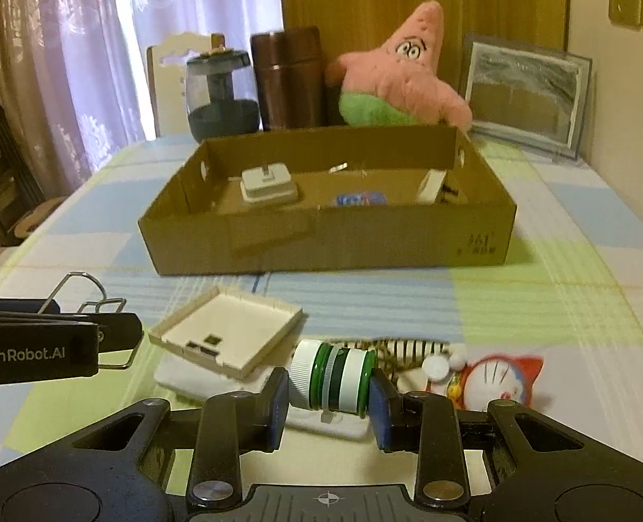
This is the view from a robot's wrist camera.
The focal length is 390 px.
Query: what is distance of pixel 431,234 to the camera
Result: Roughly 32 cm.
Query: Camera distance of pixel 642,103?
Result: Its depth is about 35 cm.
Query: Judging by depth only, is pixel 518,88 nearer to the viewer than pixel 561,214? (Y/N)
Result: N
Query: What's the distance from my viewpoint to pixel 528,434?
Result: 7 cm, roughly.
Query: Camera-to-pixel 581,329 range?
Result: I'd estimate 27 cm.
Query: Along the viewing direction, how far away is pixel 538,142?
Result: Looks like 54 cm.
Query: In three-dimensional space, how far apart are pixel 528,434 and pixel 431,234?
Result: 26 cm
